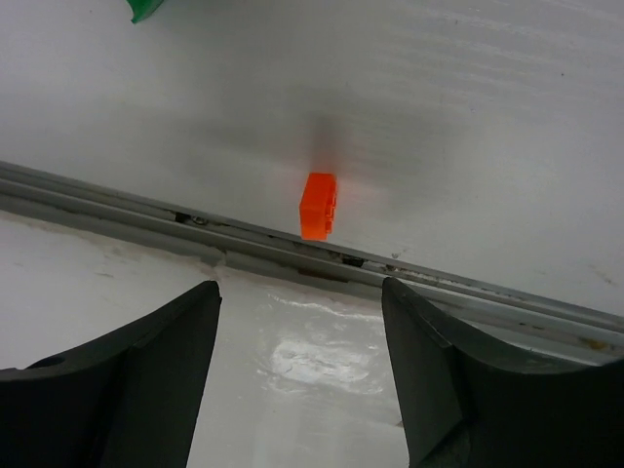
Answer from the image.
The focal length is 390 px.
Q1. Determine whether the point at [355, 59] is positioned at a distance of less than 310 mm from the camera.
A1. Yes

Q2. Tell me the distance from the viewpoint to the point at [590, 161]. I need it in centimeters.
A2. About 13.6 cm from the camera.

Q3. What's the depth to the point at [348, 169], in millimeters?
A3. The camera is 154 mm from the point at [348, 169].

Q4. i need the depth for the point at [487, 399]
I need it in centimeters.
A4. Estimated at 5.8 cm.

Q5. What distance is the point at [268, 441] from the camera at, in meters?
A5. Roughly 0.355 m.

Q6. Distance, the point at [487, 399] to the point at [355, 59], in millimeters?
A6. roughly 108 mm

